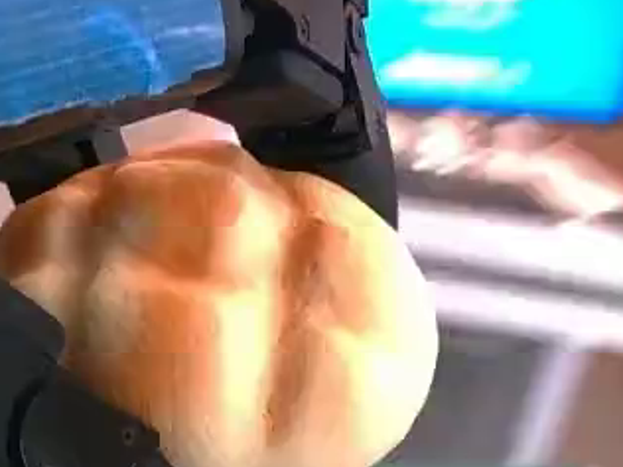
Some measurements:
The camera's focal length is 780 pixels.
### What depth does the camera see point (x=89, y=438) at? No need to be exact.
4 in

### What's the range from the camera to point (x=316, y=300)? No need to be exact.
4 in

### Is distance camera to point (x=278, y=54) smaller than 3 in?
no

### Point (x=213, y=337) vs point (x=353, y=144), which is nearer the lens?
point (x=213, y=337)

### Distance of point (x=77, y=36) from camera < 2 in?
no

### Determine the distance from point (x=353, y=144) to point (x=213, y=337). No need to be exact.
2 in

### Taking 10 in as the threshold, is point (x=259, y=111) beyond it from the camera?
no

